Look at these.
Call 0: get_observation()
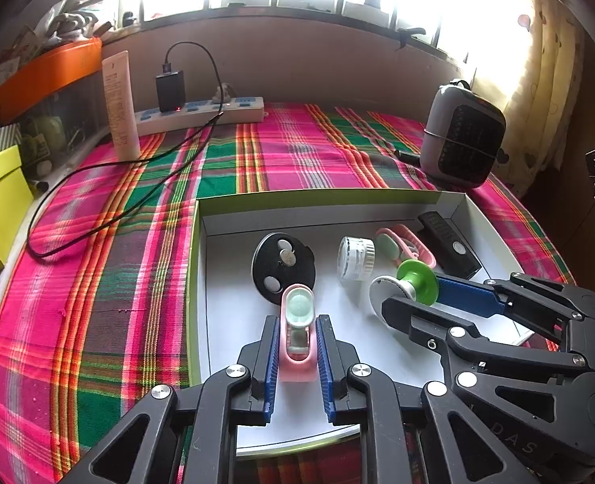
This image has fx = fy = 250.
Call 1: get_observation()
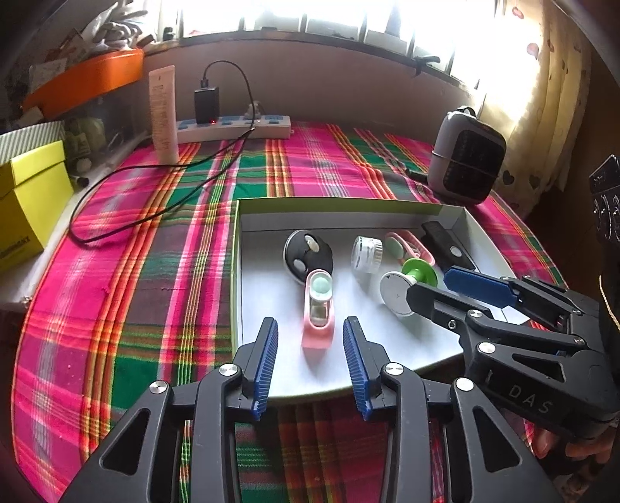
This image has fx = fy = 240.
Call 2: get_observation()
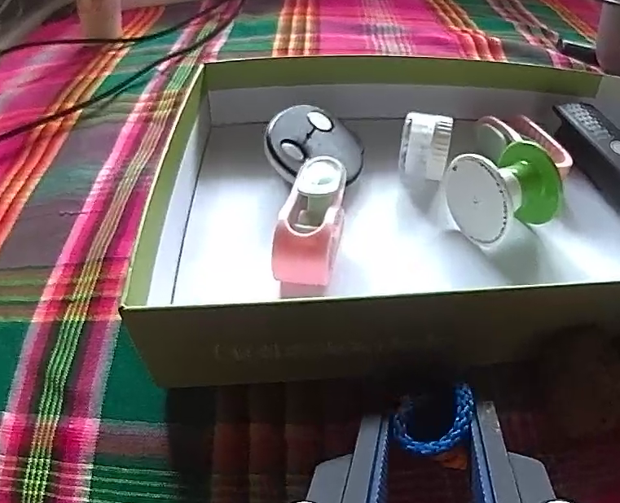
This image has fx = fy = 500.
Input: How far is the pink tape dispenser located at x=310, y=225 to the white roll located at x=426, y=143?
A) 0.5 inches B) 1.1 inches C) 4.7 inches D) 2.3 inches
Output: D)
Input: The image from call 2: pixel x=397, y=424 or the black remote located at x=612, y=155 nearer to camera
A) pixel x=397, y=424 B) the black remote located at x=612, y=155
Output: A)
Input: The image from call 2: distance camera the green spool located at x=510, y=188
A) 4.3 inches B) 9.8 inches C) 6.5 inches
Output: C)
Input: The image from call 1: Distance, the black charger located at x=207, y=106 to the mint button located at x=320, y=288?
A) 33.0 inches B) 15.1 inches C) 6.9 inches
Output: B)
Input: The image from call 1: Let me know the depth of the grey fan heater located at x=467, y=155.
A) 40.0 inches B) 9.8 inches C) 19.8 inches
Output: B)
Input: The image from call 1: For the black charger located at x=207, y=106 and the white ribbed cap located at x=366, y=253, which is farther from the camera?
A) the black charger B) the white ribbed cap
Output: A)
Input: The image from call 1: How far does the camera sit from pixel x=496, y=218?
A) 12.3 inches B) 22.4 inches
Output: A)
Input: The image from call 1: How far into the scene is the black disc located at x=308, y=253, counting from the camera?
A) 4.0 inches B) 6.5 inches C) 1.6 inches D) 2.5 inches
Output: B)
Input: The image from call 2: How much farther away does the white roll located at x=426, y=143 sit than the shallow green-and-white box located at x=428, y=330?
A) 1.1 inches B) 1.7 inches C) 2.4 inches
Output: C)
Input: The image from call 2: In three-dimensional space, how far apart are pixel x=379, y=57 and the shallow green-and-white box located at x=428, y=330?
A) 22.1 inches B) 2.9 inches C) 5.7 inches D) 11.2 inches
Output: C)
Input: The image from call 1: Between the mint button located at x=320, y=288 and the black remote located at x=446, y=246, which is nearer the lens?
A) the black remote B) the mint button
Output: B)
